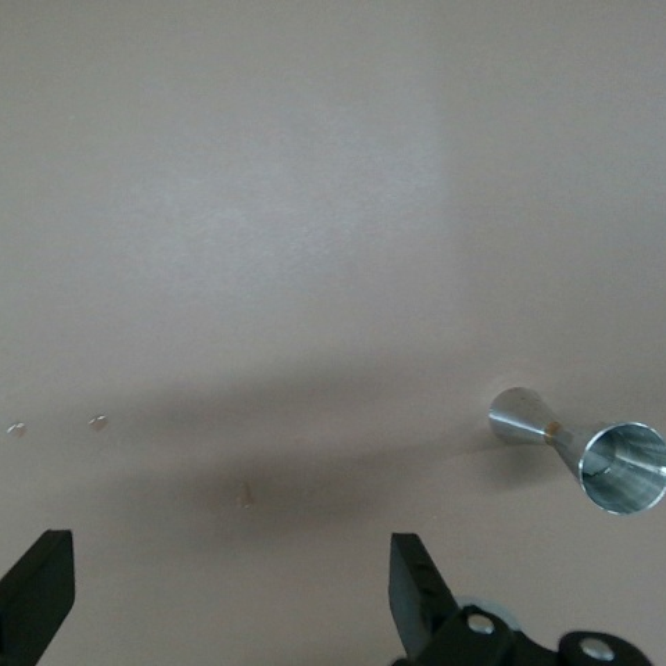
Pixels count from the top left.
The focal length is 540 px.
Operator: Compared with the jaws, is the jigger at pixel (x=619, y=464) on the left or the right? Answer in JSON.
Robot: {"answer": "right"}
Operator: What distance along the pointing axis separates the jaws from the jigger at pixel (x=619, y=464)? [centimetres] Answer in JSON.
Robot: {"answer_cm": 13.5}
